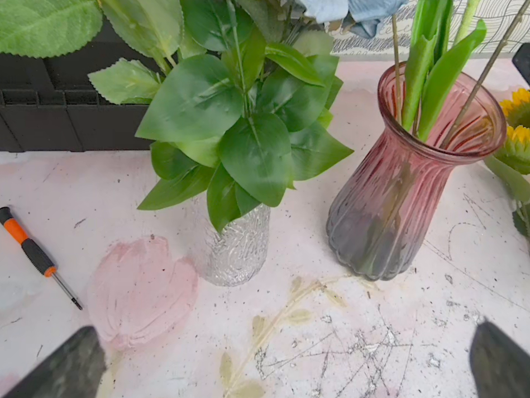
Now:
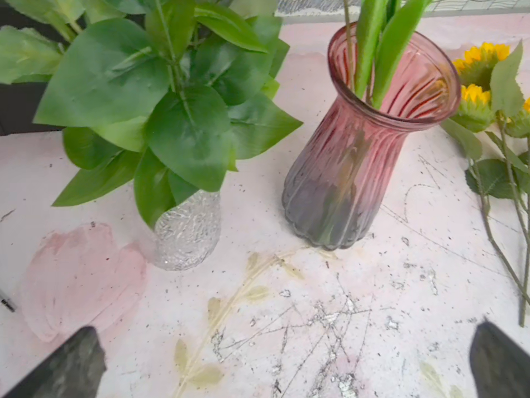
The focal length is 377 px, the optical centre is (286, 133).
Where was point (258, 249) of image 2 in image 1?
[302, 273]
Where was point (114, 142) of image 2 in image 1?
[192, 157]
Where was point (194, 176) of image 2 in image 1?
[257, 191]
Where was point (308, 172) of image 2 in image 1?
[353, 200]
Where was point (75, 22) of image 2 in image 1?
[170, 56]
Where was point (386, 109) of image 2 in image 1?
[433, 143]
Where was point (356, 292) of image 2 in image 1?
[397, 325]
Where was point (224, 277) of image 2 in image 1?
[269, 297]
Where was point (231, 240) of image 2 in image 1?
[276, 262]
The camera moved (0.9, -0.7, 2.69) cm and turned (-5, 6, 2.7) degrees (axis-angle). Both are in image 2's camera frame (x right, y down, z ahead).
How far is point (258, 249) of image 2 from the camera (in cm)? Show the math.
In image 1: (302, 273)
Lens distortion: small, but non-square pixels can throw off triangulation
Depth ~ 39.9 cm
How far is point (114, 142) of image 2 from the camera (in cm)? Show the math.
In image 1: (192, 157)
Lens distortion: small
Without the rotation = (192, 157) rotated by (5, -6, -2.7) degrees = (150, 130)
Disparity in x = 150 - 114 = 36 px
Pixels from centre = 150 - 286 = -136 px
Depth = (focal length * move right - pixels from centre * move ahead) / disparity = (377 * 0.9 - (-136) * 2.69) / 36 = (339.3 - (-365.84)) / 36 = 705.14 / 36 = 19.6 cm
